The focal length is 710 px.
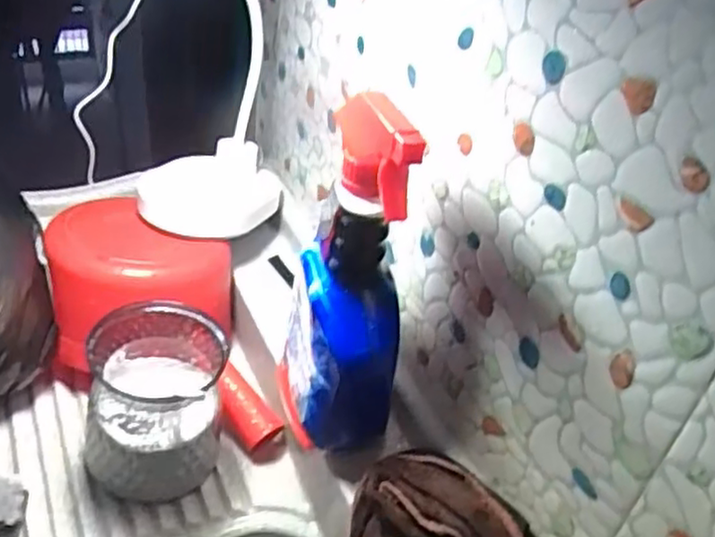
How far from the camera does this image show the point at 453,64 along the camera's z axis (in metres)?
0.441

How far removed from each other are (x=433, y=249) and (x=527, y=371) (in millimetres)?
116

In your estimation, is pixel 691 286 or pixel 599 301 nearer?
pixel 691 286

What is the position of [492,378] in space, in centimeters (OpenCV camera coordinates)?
(9.1, 7.4, 47.6)

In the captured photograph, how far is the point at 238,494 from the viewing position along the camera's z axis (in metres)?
0.598

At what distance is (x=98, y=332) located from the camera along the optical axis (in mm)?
537

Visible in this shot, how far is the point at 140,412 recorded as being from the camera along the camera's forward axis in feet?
1.692

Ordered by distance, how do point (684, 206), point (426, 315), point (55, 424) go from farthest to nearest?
point (55, 424) > point (426, 315) > point (684, 206)

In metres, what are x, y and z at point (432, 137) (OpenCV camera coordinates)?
(0.052, -0.089, 0.487)

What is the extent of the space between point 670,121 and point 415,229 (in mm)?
243

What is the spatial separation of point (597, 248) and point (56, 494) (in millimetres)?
444

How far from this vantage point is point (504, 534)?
1.489ft

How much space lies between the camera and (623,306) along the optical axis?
35.2 cm

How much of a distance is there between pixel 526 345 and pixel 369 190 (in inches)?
5.31

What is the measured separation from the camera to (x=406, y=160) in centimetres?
38.6

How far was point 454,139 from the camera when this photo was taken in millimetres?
463

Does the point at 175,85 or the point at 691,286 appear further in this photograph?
the point at 175,85

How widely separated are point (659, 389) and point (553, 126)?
142 mm

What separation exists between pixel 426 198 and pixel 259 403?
0.818 ft

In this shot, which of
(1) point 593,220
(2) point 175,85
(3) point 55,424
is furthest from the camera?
(2) point 175,85

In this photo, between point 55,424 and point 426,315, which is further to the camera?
point 55,424

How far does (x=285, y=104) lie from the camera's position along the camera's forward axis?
73.3 centimetres

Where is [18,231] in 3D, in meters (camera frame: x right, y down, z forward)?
(-0.292, -0.032, 0.613)
